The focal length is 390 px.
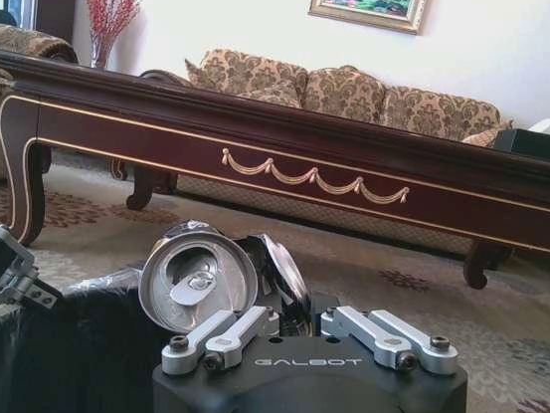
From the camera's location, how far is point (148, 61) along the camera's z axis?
3.015 metres

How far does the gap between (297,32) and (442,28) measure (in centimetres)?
101.0

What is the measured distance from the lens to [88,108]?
0.970 metres

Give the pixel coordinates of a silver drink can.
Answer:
[198, 276]

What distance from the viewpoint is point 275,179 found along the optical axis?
946 millimetres

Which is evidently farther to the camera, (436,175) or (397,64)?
(397,64)

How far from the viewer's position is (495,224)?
90.0cm

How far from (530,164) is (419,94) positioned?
6.150ft

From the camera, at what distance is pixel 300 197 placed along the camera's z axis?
3.102 feet

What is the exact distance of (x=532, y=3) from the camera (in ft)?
8.655

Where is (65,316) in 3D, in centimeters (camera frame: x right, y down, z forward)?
(-16.6, 8.7, 30.5)

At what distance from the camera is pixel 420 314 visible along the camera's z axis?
3.877ft

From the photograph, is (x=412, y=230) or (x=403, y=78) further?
(x=403, y=78)

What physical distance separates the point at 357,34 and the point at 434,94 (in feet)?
2.348

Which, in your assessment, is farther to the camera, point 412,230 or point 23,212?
point 412,230

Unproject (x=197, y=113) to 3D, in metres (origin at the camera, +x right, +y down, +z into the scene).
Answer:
(-0.185, -0.221, 0.935)

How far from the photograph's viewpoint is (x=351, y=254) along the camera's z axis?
1.754m

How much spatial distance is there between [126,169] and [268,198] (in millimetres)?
932
